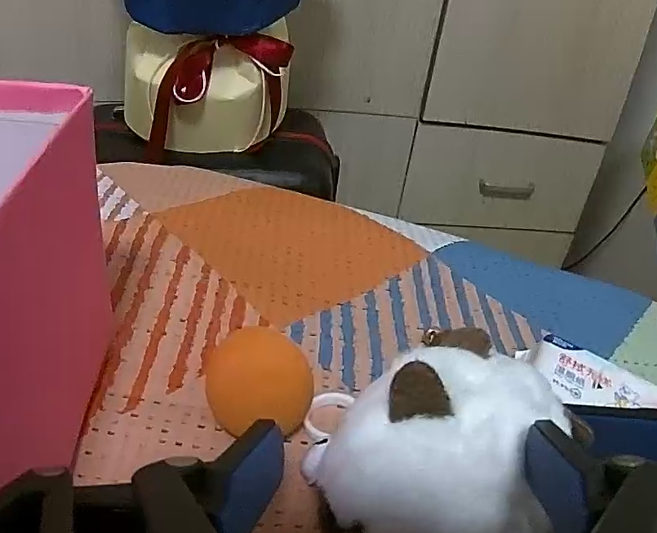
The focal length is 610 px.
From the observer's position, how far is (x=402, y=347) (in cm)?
27.9

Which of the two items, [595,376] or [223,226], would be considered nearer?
[595,376]

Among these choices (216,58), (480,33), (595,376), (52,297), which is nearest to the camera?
(52,297)

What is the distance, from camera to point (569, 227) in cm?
104.9

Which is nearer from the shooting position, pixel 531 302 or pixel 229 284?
pixel 229 284

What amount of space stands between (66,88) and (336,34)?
0.676 metres

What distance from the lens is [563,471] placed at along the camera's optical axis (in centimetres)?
11.3

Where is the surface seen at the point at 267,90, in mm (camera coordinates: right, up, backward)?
(-68, 189, -634)

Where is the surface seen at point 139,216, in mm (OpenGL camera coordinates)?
(-109, 29, -337)

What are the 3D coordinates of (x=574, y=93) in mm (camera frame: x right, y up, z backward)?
(385, 280, -885)

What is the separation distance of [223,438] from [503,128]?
2.663ft

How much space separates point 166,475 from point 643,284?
920 millimetres

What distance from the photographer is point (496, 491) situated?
0.142 metres

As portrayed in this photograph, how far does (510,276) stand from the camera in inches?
13.67

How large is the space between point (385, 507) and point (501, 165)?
879 mm

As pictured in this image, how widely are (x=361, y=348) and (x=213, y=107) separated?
430 mm

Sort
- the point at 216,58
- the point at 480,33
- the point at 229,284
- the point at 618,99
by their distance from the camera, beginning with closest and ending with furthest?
the point at 229,284 < the point at 216,58 < the point at 480,33 < the point at 618,99

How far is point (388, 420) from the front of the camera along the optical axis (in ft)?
0.519

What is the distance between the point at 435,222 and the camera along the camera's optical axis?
101.1 centimetres

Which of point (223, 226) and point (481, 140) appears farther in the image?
point (481, 140)

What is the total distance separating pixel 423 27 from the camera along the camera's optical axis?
80.3 centimetres

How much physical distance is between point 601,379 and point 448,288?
106 millimetres

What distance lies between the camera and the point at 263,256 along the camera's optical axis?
326 millimetres
